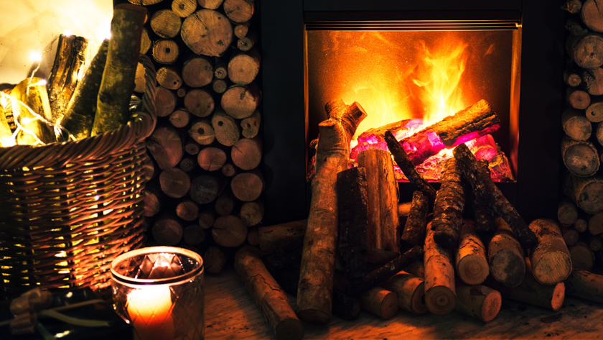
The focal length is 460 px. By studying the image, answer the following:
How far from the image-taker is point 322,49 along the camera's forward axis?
2621mm

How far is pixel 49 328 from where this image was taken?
1084 millimetres

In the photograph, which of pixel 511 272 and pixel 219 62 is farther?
pixel 219 62

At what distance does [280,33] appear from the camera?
2264 mm

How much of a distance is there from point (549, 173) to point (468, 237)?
606 mm

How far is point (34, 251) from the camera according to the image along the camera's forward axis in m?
1.41

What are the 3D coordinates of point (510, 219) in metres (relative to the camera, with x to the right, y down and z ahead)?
(0.89, 0.21, 1.97)

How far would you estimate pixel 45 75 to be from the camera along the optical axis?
2.19 metres

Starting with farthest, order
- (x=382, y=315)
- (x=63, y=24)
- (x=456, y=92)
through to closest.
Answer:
(x=456, y=92)
(x=63, y=24)
(x=382, y=315)

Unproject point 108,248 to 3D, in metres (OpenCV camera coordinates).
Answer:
(-0.64, 0.26, 1.55)

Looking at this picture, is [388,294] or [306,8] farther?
[306,8]

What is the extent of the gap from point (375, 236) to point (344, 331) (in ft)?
1.44

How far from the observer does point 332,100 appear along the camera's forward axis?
2637 mm

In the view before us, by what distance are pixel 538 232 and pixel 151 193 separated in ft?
5.91

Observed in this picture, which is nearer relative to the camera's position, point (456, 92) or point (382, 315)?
point (382, 315)

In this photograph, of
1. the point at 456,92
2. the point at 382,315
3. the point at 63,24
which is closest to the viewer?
the point at 382,315

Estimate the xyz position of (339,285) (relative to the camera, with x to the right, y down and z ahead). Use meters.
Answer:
(0.16, 0.48, 1.95)

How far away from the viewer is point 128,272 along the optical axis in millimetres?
1379

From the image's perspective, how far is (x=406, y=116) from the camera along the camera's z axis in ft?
8.93

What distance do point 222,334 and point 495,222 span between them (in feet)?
4.19

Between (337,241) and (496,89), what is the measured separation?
52.3 inches

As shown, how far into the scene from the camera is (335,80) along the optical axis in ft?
8.77

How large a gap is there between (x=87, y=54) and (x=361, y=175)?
1.36 metres
